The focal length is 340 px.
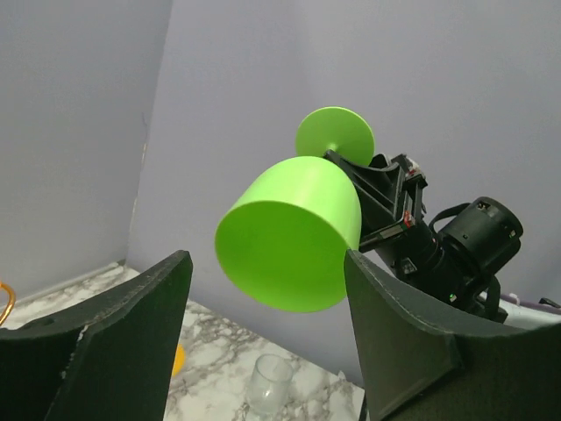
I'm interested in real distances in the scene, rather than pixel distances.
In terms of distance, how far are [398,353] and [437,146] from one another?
0.67 meters

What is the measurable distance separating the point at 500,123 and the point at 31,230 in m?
0.94

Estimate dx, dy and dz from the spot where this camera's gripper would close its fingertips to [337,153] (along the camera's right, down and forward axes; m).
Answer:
(0.052, -0.070, 0.140)

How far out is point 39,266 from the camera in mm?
741

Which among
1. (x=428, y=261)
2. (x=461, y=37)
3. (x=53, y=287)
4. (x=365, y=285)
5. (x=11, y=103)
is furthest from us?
(x=53, y=287)

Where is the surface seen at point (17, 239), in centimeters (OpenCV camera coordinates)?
(-52.6, 4.8, 67.1)

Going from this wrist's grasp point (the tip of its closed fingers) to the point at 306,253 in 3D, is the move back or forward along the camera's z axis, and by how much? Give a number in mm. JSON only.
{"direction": "forward", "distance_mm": 37}

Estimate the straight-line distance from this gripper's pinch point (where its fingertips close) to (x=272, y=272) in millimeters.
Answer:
53

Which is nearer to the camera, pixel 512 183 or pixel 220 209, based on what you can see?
pixel 512 183

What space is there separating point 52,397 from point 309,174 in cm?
17.0

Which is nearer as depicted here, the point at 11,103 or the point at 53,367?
the point at 53,367

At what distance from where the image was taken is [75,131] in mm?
703

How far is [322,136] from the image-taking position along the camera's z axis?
314mm

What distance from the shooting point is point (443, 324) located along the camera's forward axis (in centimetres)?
7.1

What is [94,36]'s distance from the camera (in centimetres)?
66.0

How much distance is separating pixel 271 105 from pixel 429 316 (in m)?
0.74

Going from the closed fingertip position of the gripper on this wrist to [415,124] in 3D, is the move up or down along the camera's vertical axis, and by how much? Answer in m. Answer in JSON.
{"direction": "up", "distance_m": 0.197}

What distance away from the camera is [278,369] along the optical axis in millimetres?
670

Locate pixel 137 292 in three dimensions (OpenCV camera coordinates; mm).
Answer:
(-41, 22, 97)

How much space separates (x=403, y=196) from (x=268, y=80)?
1.782ft

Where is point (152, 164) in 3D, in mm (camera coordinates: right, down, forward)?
(-347, -134, 912)

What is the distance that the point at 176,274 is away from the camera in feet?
0.42

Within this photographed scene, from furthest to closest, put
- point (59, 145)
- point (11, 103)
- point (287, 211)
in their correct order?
1. point (59, 145)
2. point (11, 103)
3. point (287, 211)

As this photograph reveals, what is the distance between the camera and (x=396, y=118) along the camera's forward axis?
2.233 feet

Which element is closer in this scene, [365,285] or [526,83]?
[365,285]

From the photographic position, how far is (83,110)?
0.70 metres

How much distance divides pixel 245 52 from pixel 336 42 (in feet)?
0.67
